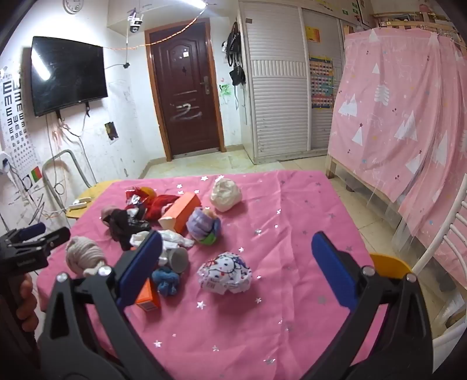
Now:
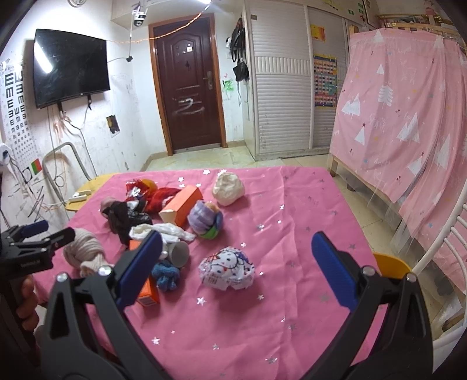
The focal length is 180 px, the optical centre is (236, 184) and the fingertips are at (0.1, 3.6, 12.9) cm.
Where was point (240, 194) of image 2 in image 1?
[238, 200]
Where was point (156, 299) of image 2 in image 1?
[157, 303]
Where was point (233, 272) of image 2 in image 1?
[231, 277]
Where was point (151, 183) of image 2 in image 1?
[150, 190]
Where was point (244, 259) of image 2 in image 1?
[241, 264]
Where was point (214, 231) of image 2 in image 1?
[212, 236]
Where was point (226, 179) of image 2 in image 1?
[223, 186]
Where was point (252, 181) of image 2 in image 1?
[250, 186]
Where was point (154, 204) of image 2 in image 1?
[153, 211]
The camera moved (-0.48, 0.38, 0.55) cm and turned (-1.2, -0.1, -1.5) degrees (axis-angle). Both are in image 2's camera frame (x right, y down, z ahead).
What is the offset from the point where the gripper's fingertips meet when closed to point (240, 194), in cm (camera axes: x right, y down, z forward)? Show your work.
In image 1: (238, 200)
Lens distortion: small
With the camera's turn undone = (238, 200) rotated by (1.2, 0.1, 1.5) degrees = (238, 196)
Disparity in x = 238 - 240 = -2 px, too small to triangulate
Depth by eye ≈ 30.4 cm
Right of the camera = (x - centre x) * depth / focal length = (240 - 236) * 30.4 / 180 = 0.7 cm
Down from the camera = (y - centre y) * depth / focal length = (194 - 184) * 30.4 / 180 = 1.7 cm
Offset = (right, down, depth) - fingertips = (0.7, 1.7, 30.4) - (0.1, 3.6, 12.9) = (0.6, -1.9, 17.5) cm
If I closed now, would that point be between the fingertips? no
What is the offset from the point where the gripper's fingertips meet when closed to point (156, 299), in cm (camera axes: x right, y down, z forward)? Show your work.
In image 1: (157, 303)
Lens distortion: too large to triangulate
Depth by eye ≈ 15.3 cm
Right of the camera ≈ -8.8 cm
Down from the camera ≈ 12.6 cm
Offset = (right, down, depth) - fingertips = (-8.8, 12.6, 15.3) - (0.1, 3.6, 12.9) = (-8.9, 9.0, 2.4) cm
If I closed now, would that point be between the fingertips? no
